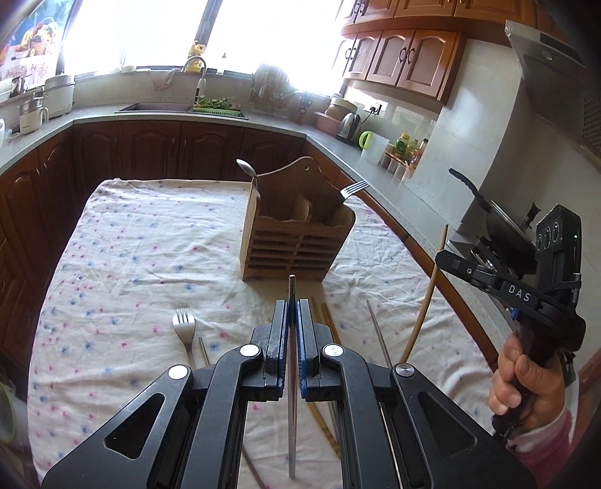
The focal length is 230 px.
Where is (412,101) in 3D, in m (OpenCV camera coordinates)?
(0.739, -0.872, 1.046)

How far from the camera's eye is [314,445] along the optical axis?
0.18m

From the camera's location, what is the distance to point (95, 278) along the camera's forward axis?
0.25 meters

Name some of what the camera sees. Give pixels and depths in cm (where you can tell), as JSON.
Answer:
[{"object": "white floral cloth", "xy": [150, 244], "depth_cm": 34.1}, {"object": "metal chopstick", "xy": [378, 334], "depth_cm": 33.5}, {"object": "wooden utensil holder", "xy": [296, 244], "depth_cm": 32.7}, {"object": "black pan", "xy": [500, 226]}, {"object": "spoon", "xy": [248, 172]}, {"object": "fork", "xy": [353, 188], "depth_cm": 35.0}]

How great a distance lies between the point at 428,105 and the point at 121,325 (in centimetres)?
147.5

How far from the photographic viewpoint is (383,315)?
0.37 m

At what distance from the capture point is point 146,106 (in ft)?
3.78

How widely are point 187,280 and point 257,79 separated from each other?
1.51 metres

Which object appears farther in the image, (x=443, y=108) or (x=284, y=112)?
(x=284, y=112)

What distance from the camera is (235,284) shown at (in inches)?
13.27

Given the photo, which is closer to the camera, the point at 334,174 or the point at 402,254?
the point at 402,254

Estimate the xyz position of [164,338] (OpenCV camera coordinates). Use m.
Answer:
(-0.151, 0.110, 0.236)

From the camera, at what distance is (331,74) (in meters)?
1.44

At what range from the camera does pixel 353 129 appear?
1.34 metres

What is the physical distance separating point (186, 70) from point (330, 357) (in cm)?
181.4

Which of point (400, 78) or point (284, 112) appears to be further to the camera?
point (284, 112)

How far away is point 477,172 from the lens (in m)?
0.63

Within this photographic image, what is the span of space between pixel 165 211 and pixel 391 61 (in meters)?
1.36
